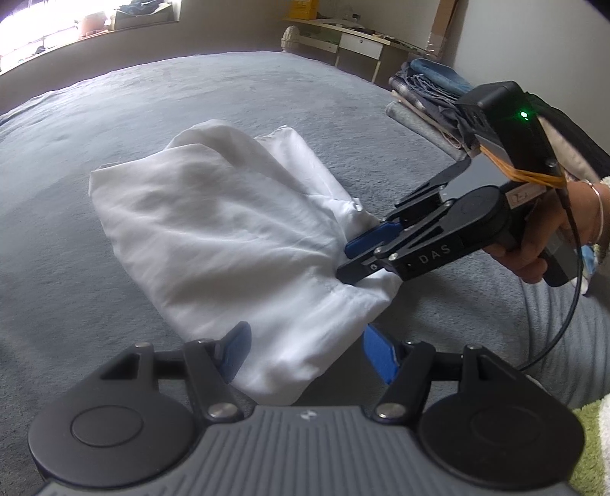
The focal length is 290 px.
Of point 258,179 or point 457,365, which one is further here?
point 258,179

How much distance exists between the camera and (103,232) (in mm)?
219

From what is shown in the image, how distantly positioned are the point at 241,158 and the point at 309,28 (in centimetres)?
173.2

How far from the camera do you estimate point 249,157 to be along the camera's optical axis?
0.889 feet

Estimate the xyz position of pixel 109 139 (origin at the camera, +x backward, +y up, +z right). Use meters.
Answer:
(-0.324, 0.184, -0.298)

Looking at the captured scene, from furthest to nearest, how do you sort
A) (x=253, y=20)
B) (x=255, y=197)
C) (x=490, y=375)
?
1. (x=253, y=20)
2. (x=255, y=197)
3. (x=490, y=375)

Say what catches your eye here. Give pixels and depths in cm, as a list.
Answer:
- white garment (214,229): 21.1 cm
- desk (343,38): 125.3 cm
- grey bed cover (160,92): 46.9 cm

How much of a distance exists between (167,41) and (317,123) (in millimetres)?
1434

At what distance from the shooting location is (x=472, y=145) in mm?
450

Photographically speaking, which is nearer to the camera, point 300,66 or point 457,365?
point 457,365

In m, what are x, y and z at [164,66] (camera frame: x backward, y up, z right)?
(-0.640, 0.600, -0.439)

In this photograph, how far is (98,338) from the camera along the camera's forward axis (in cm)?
16.1

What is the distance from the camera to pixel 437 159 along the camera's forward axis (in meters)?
0.480

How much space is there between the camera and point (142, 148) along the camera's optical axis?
315mm

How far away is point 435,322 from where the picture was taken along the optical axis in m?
0.247

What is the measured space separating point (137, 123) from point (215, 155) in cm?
23.8

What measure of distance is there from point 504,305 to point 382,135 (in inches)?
14.40

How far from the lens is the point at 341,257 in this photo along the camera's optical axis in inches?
9.17
